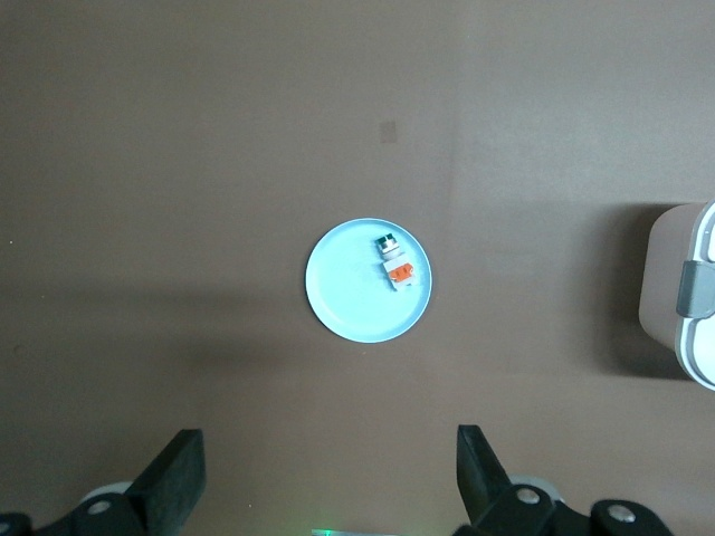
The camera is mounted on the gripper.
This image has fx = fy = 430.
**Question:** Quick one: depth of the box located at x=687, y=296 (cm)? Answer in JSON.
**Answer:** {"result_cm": 48.8}

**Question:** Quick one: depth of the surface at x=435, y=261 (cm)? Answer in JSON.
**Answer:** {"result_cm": 63.5}

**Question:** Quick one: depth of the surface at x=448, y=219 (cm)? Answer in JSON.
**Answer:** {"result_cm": 62.5}

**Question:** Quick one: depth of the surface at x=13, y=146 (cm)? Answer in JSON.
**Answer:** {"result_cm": 64.7}

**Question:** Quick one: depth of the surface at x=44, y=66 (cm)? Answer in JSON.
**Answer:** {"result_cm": 62.7}

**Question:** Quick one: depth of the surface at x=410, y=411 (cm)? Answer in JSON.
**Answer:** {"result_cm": 67.1}

